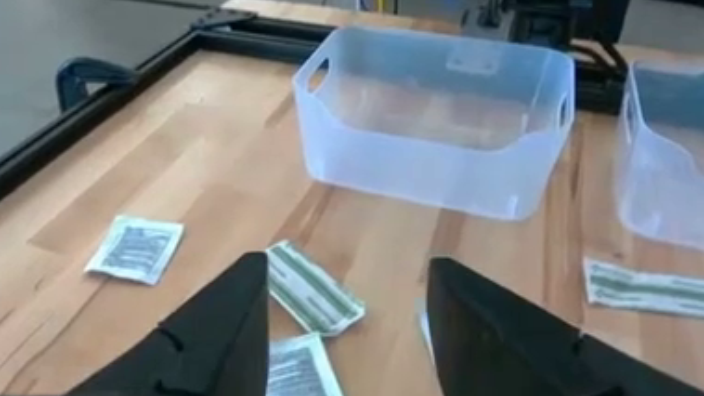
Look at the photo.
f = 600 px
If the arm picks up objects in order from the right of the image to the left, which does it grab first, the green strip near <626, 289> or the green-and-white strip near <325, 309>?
the green strip

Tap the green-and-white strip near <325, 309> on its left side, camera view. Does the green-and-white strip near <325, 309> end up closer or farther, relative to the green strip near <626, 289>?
closer

